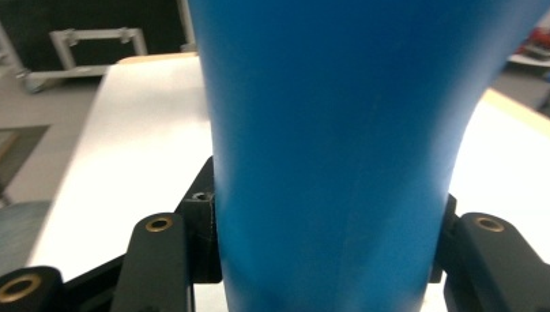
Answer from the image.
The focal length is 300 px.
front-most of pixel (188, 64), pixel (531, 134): Pixel (531, 134)
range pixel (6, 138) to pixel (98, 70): 559 mm
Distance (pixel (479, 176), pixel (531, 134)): 132 mm
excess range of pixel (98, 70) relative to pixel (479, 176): 1370 mm
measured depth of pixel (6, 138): 1335 mm
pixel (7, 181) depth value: 1122 mm
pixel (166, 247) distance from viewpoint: 65 mm
